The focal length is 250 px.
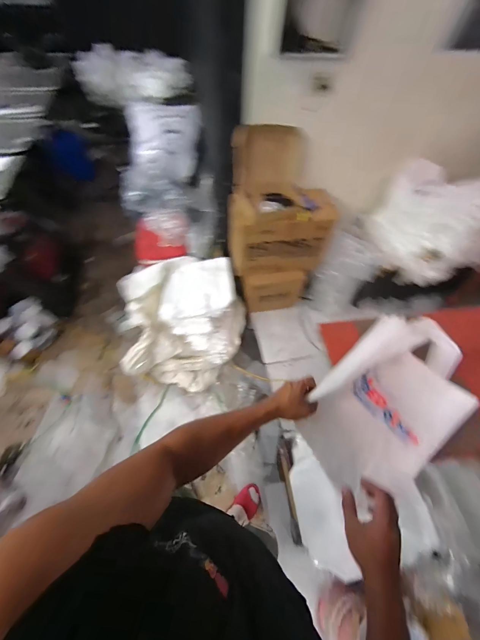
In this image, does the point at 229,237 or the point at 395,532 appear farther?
the point at 229,237

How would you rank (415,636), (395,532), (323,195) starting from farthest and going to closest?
(323,195)
(415,636)
(395,532)

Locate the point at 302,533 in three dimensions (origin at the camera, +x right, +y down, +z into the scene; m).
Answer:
(0.216, 0.735, 0.846)

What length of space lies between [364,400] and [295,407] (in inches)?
9.13

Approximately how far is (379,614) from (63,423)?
1580 millimetres

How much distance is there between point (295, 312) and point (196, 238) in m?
0.871

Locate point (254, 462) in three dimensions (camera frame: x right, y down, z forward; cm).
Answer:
(7.5, 74.7, 129.4)

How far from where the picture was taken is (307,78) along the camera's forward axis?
1008 mm

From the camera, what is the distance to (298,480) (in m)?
0.896

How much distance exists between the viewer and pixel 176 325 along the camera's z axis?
4.794 ft

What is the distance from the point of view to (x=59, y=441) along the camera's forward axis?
1.353 metres

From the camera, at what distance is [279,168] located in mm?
1220

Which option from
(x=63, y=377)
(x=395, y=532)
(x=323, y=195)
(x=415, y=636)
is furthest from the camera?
(x=63, y=377)

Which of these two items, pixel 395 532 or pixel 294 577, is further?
pixel 294 577

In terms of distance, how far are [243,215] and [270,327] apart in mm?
683

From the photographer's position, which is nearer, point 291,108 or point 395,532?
point 395,532

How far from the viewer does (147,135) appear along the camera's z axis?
184.5 centimetres

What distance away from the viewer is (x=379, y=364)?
0.628 meters

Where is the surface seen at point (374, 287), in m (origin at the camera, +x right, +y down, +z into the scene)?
(0.889, -0.218, 1.632)

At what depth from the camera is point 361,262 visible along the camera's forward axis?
1.538 m

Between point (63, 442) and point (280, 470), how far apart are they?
1186 mm

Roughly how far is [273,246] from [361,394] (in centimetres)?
98.3

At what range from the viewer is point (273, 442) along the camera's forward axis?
1349mm
